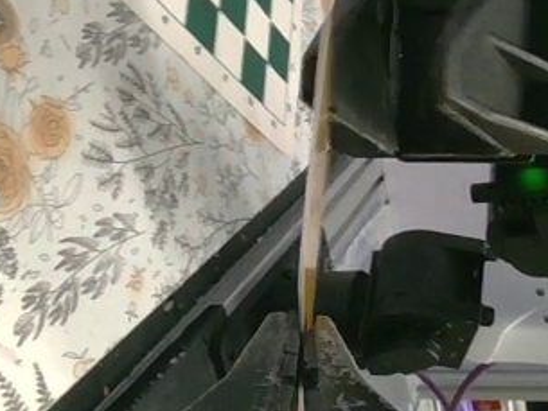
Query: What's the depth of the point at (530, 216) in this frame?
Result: Roughly 14.1 inches.
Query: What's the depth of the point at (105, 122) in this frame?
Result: Roughly 16.2 inches.
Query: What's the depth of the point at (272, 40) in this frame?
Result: Roughly 23.9 inches.
